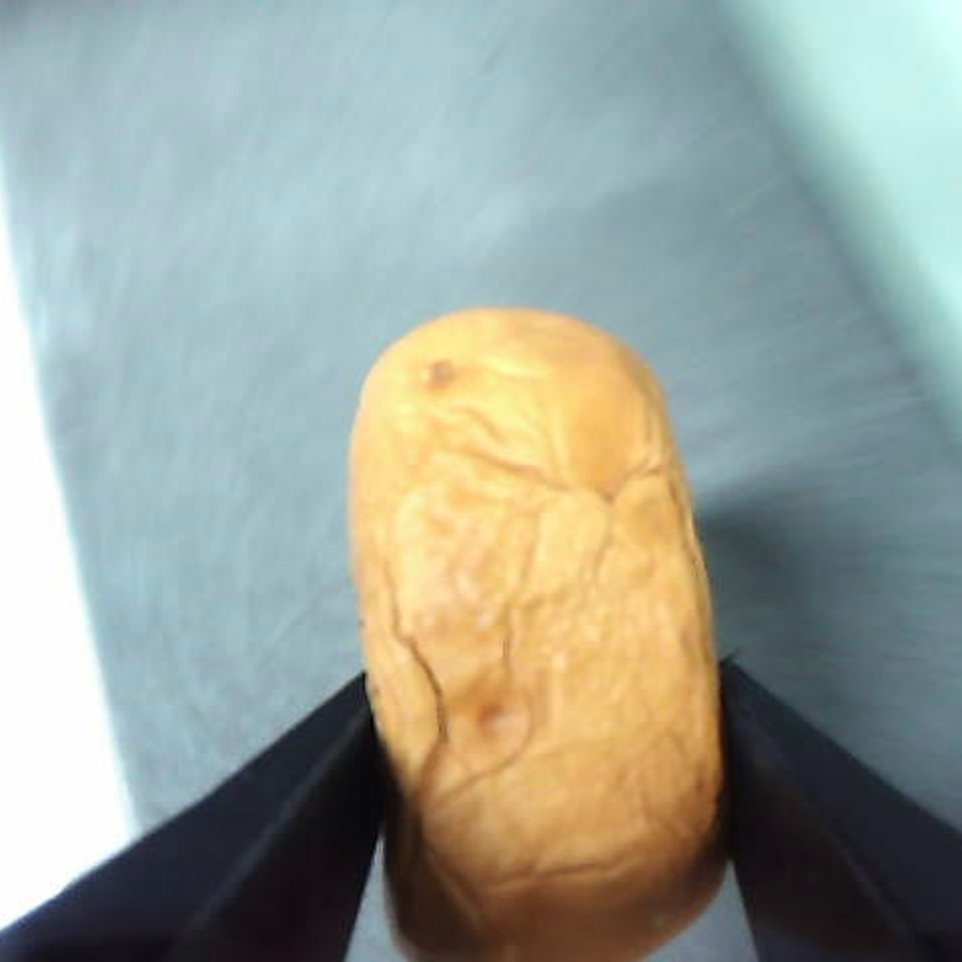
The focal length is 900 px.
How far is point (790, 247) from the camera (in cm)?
23.9
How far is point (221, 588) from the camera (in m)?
0.23
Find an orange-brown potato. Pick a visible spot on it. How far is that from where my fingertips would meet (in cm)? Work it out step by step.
Where the fingertips would meet: pixel (554, 694), depth: about 12.3 cm
Orange-brown potato: pixel (532, 604), depth: about 9.9 cm
Ahead = object depth - fingertip depth = 9.9 - 12.3 = -2.4 cm
Right of the fingertips: about -0.3 cm
Down from the fingertips: about -1.6 cm
Distance = sqrt(ahead^2 + right^2 + down^2) = sqrt((-2.4)^2 + (-0.3)^2 + (-1.6)^2) = 2.9 cm
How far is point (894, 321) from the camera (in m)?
0.23
